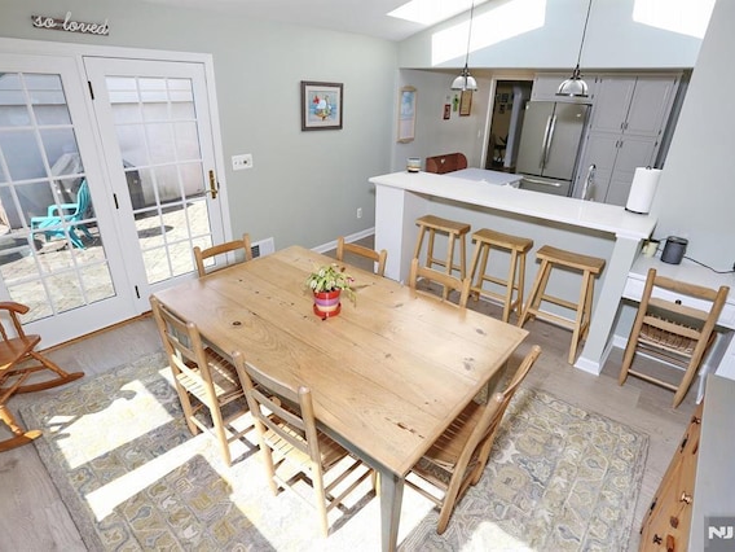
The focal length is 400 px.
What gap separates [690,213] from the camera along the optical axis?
2.71 metres

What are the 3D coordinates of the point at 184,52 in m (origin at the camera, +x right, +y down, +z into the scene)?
(-1.43, -1.74, 3.12)

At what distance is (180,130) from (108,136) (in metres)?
0.56

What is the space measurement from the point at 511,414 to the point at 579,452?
1.32 ft

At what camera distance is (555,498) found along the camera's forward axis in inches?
76.2

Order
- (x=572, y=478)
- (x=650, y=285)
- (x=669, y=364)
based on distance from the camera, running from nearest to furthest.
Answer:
(x=572, y=478)
(x=650, y=285)
(x=669, y=364)

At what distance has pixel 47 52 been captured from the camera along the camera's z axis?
8.24 ft

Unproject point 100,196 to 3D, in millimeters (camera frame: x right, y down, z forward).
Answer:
(-1975, -589, 2967)

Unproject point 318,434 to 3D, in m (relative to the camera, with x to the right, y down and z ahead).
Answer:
(-0.21, 0.70, 1.75)

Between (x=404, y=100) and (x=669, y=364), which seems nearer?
(x=669, y=364)

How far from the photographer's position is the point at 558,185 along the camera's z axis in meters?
5.58

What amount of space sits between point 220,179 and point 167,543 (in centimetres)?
284

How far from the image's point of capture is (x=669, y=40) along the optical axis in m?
3.23

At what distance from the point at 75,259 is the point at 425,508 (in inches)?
117

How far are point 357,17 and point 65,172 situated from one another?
2.86 metres

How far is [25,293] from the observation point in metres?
2.92

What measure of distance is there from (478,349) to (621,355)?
202 centimetres

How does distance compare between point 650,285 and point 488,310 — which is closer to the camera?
point 650,285

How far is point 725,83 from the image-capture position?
7.89 feet

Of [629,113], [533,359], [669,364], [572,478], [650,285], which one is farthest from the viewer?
[629,113]

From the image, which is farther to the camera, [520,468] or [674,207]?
[674,207]

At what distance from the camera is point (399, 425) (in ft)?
4.49

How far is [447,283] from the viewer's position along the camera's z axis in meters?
2.23
